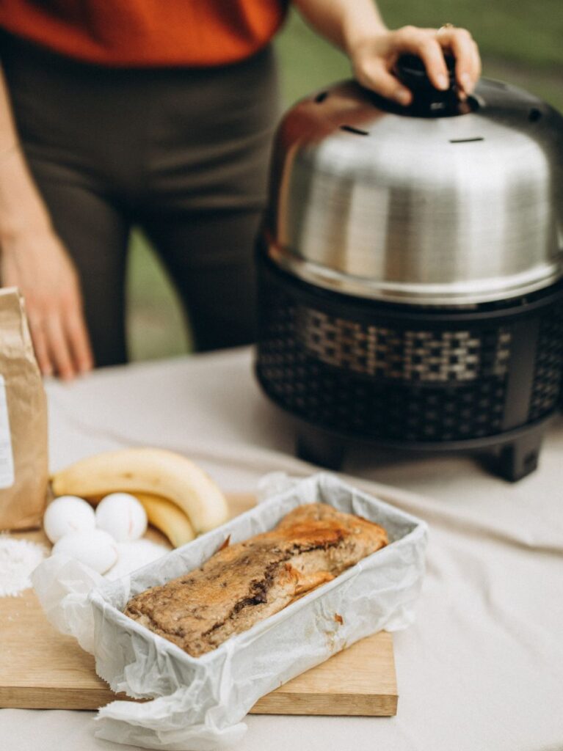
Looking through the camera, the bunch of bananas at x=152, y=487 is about 1.3 meters away.
